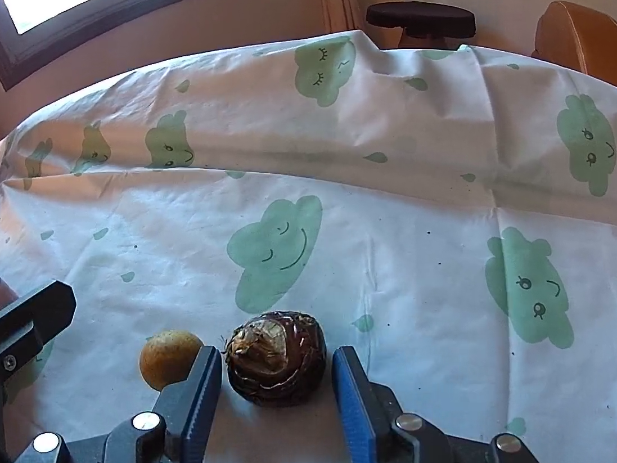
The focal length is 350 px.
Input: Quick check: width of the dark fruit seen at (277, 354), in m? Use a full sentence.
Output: To fit around the dark fruit seen at (277, 354), the fingers should spread 0.035 m.
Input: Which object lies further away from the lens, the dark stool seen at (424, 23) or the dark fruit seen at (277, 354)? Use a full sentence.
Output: In this photo, of the dark stool seen at (424, 23) and the dark fruit seen at (277, 354), the more distant one is the dark stool.
